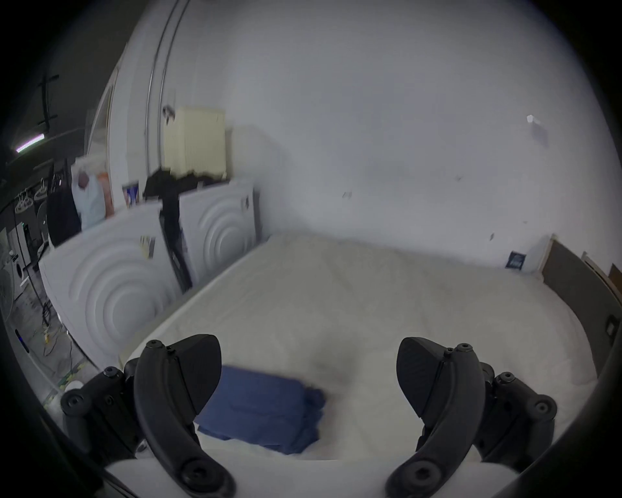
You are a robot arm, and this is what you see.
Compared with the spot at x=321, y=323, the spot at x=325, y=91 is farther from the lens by 29.8 centimetres.
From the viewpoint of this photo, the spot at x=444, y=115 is 64.6 centimetres away.
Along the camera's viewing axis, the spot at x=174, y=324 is 45.8 centimetres out.
